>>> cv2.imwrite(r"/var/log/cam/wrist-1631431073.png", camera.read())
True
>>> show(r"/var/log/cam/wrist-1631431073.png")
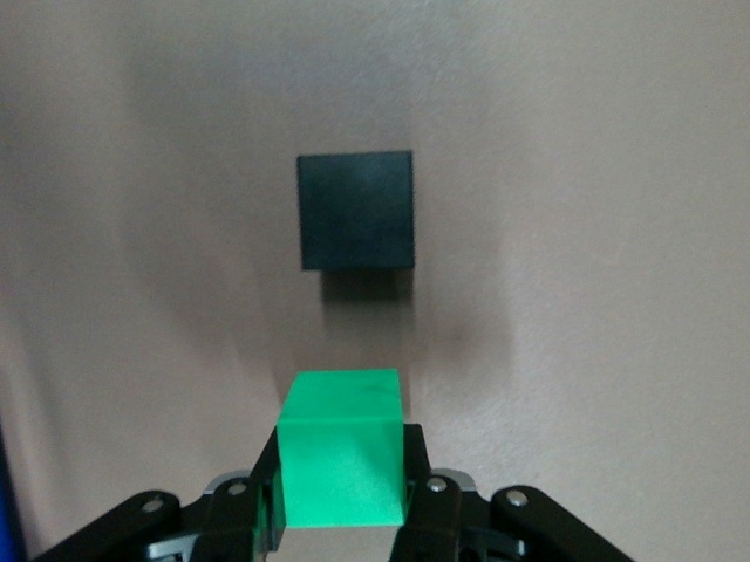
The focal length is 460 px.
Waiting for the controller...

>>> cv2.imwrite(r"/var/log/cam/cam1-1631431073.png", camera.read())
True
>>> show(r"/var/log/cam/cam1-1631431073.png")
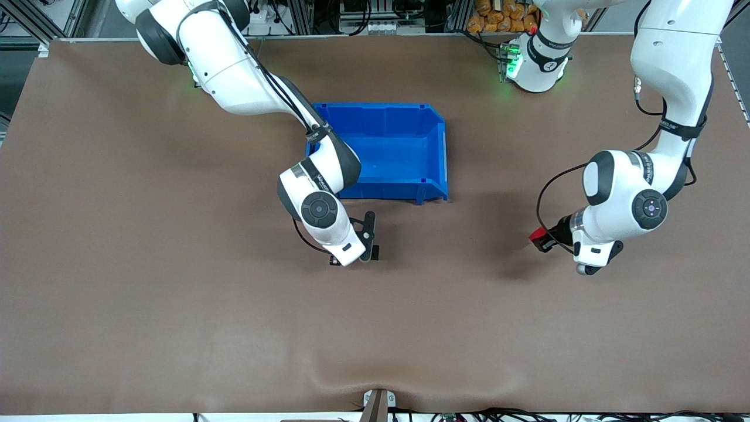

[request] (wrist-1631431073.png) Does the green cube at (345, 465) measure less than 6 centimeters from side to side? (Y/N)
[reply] Y
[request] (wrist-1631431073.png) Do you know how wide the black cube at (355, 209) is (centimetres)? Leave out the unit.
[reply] 3.3
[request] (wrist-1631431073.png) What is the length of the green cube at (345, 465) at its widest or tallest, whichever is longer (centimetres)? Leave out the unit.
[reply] 5.1
